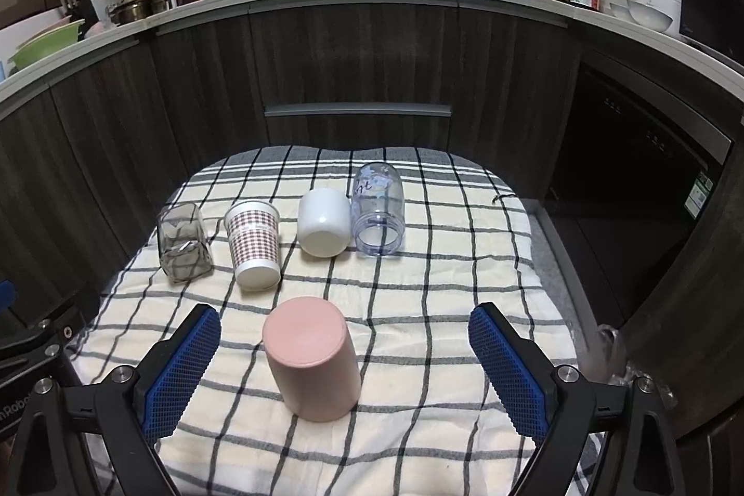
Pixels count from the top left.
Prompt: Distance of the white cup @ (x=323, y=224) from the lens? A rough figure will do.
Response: about 363 mm

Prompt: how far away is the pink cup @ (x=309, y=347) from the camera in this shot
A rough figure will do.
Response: about 191 mm

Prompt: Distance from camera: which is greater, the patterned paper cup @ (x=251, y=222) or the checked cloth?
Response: the patterned paper cup

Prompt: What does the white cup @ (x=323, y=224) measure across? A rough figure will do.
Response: about 62 mm

